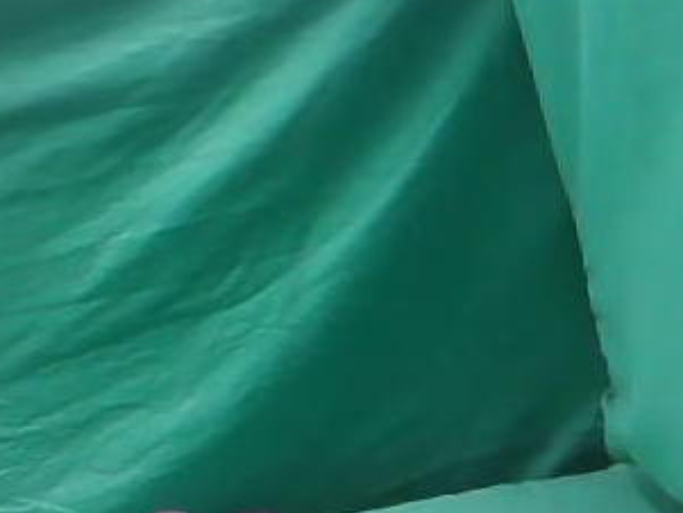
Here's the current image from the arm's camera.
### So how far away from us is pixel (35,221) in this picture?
28.6 inches, roughly.

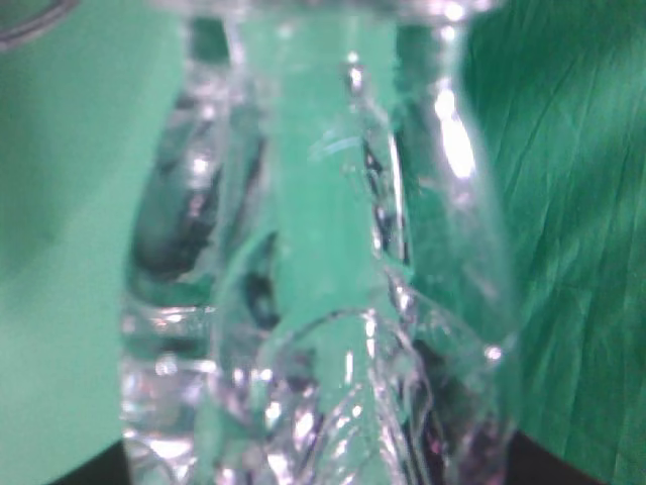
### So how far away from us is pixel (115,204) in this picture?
7.7 inches, roughly.

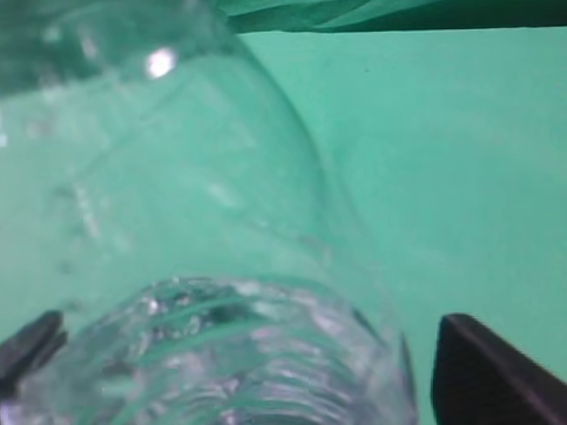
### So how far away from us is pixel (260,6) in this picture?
19.2 inches, roughly.

